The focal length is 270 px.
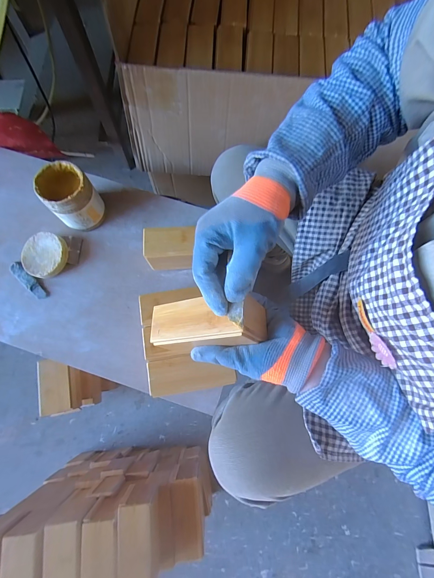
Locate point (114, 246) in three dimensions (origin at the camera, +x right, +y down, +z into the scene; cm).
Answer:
(-19.6, -8.1, 52.2)

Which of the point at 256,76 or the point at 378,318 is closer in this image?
the point at 378,318

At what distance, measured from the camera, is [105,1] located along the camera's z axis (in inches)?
15.44

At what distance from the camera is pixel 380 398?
28.1cm

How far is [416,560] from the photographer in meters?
0.728

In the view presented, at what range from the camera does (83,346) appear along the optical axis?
474mm

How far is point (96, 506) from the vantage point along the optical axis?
0.458 m

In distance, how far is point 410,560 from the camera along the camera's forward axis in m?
0.732

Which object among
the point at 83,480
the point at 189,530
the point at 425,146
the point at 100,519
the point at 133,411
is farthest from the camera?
the point at 133,411

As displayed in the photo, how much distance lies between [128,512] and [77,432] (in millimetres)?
463

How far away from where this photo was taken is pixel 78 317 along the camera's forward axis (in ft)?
1.594

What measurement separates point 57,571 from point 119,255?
0.489 metres

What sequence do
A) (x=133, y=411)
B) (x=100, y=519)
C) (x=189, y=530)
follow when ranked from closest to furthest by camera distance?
(x=100, y=519) → (x=189, y=530) → (x=133, y=411)

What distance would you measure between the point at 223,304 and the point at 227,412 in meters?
0.206

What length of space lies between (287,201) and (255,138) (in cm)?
39.8

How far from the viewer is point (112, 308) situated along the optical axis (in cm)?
48.9

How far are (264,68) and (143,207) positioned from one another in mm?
367

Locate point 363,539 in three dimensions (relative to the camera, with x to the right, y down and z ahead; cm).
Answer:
(40.3, 68.8, 74.8)

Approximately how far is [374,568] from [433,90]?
1062 millimetres

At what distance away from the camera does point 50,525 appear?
0.417 m

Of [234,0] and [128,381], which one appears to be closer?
[128,381]

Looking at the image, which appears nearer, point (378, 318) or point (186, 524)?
point (378, 318)

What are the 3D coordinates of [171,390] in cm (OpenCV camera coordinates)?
(-6.5, 14.5, 38.9)
